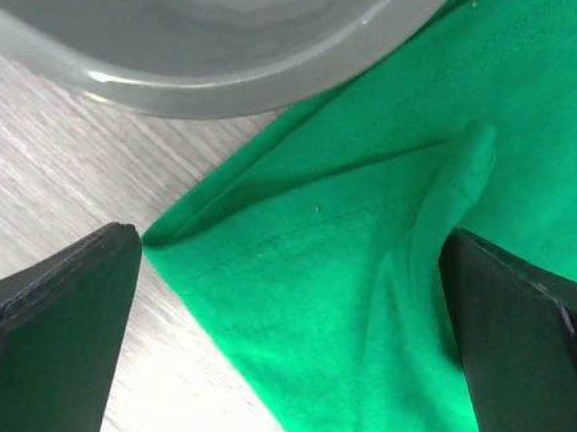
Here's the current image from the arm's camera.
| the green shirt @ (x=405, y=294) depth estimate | 16.0 cm |
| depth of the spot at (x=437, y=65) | 14.5 cm |
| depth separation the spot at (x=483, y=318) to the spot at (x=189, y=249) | 5.0 cm |
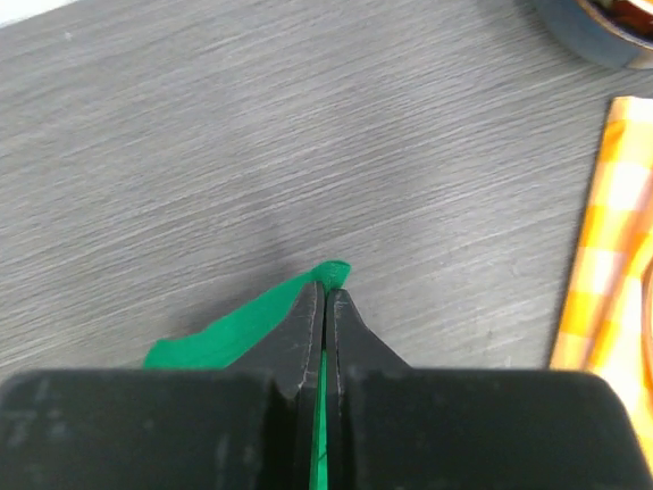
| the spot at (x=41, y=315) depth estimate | 28.8 cm |
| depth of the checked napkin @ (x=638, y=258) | 24.1 cm |
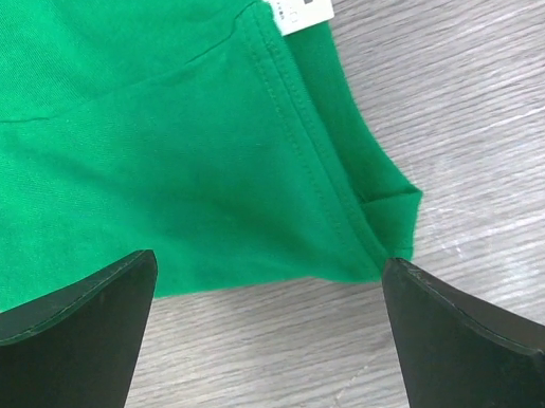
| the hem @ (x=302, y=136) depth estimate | 16.1 cm |
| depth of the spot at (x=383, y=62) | 15.9 cm |
